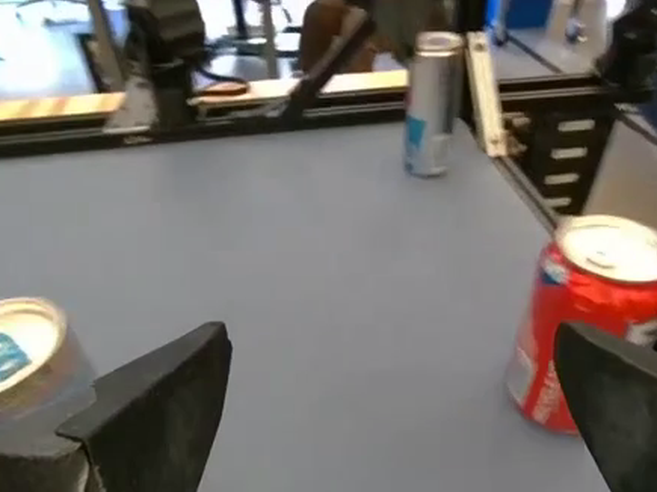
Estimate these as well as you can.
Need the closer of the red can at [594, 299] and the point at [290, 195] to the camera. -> The closer one is the red can at [594, 299].
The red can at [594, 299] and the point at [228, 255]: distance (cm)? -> Estimated: 31.8cm.
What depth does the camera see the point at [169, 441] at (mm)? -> It's 80mm away.
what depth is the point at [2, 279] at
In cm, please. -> Roughly 44.1cm.
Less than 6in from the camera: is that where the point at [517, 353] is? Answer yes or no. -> No.
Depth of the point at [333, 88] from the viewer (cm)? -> 69.3cm from the camera.
